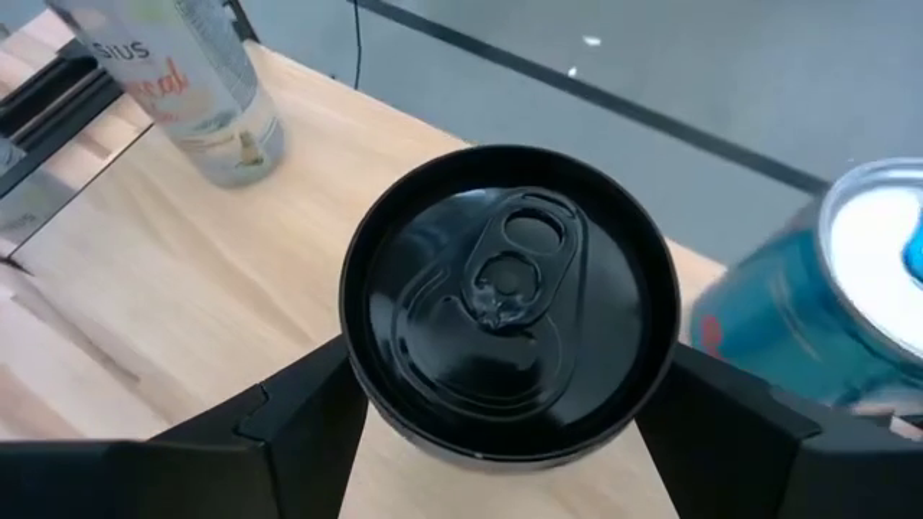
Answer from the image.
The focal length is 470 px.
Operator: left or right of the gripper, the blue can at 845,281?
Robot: Confirmed: right.
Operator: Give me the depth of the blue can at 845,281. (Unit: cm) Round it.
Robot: Estimated at 10 centimetres.
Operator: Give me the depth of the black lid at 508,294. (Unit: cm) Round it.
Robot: 9 centimetres from the camera.
